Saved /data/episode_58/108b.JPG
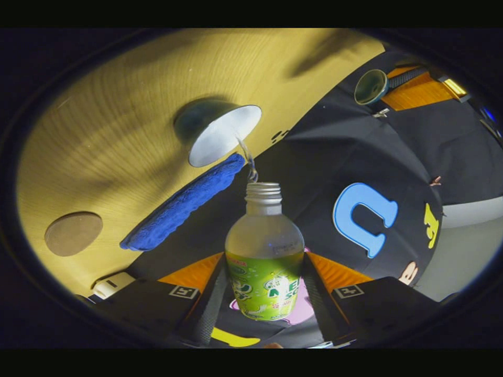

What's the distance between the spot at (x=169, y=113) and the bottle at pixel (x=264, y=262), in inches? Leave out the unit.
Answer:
5.9
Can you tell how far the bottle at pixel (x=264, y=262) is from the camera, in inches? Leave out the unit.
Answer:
4.0
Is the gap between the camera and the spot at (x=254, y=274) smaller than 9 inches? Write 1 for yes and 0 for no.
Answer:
1
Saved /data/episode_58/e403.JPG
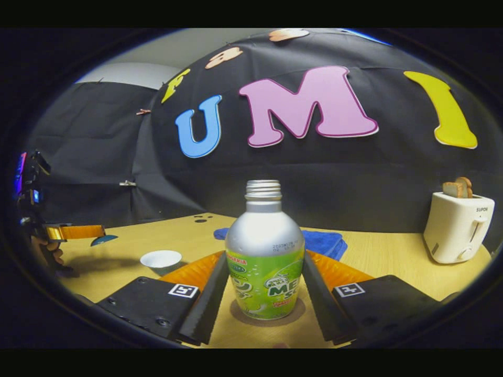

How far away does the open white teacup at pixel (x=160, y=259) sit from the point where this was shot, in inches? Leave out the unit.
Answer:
9.9
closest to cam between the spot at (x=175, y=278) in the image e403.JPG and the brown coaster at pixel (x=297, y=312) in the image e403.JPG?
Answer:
spot at (x=175, y=278) in the image e403.JPG
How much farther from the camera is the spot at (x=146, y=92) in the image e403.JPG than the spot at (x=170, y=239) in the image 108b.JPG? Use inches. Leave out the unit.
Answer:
8.2
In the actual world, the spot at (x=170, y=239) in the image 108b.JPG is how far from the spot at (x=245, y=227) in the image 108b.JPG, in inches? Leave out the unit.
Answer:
16.9
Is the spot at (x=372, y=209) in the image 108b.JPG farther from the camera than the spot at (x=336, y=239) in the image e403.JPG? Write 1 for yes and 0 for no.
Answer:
1
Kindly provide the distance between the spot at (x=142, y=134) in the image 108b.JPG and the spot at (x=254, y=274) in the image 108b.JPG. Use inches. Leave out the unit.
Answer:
6.0
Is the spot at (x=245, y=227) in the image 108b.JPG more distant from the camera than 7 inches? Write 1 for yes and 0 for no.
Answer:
0
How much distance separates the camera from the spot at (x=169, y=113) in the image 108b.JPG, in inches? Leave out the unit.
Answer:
4.5
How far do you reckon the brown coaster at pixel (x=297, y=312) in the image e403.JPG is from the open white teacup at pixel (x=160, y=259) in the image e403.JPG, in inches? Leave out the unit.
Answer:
9.8
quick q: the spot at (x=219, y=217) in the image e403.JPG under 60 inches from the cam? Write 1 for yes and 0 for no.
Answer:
1
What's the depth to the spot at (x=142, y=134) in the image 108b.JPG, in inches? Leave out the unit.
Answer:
4.4
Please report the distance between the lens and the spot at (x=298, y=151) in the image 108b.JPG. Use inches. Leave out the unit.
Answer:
20.2
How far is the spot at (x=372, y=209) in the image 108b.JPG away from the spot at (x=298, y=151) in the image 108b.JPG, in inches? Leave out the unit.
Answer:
12.7
